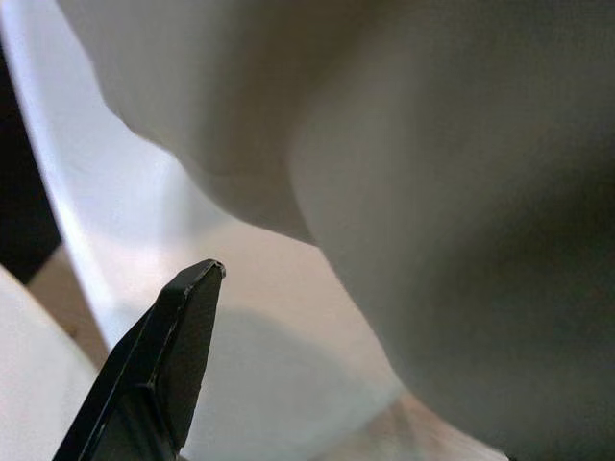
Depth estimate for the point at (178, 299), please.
About 0.088 meters.
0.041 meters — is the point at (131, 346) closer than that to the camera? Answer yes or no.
no
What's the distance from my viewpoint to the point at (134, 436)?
The point at (134, 436) sits about 0.072 meters away.
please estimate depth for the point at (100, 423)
Somewhere near 0.065 meters.
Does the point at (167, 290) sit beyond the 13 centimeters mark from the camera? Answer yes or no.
no
